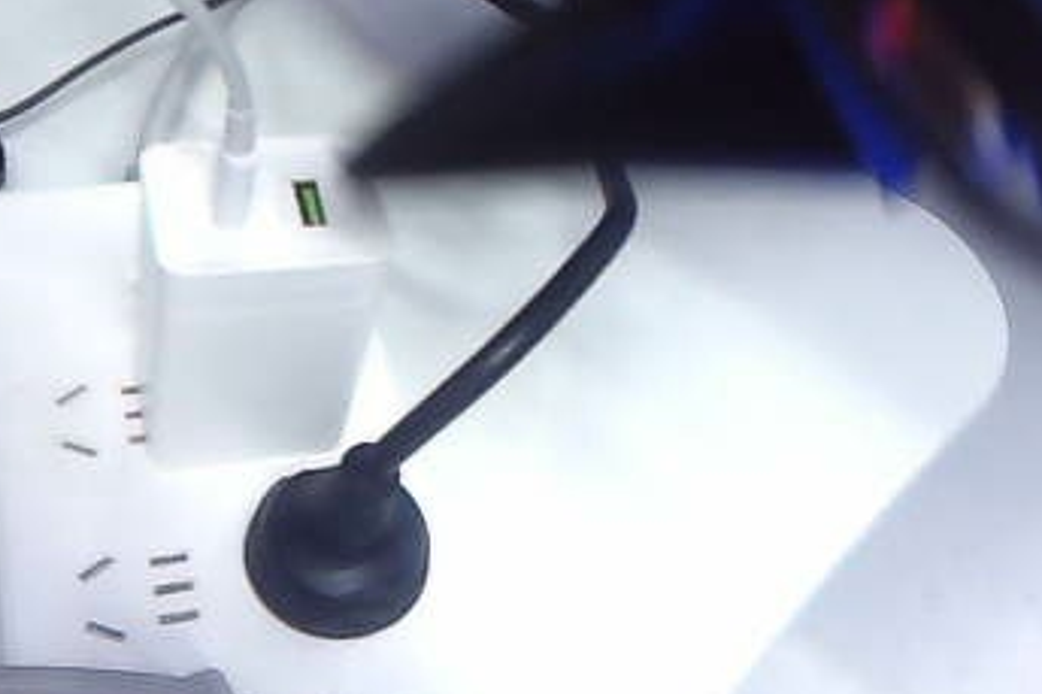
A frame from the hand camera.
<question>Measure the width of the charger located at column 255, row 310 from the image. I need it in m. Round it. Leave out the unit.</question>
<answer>0.04</answer>
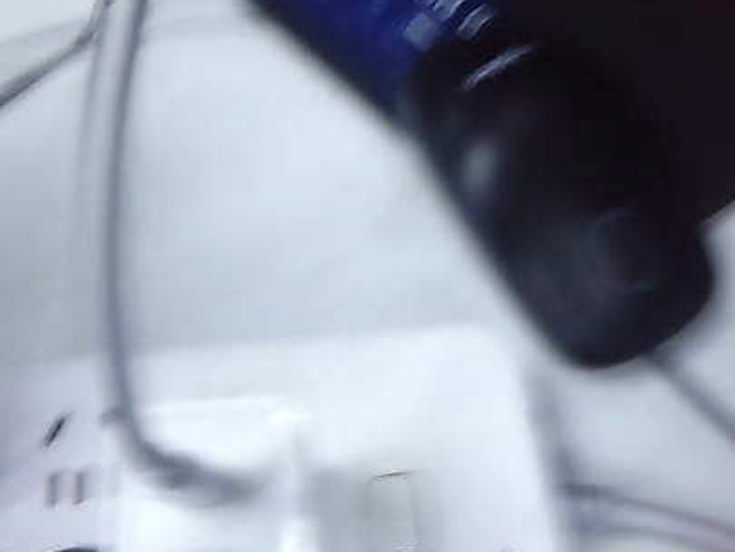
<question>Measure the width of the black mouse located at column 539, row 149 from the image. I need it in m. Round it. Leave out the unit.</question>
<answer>0.06</answer>
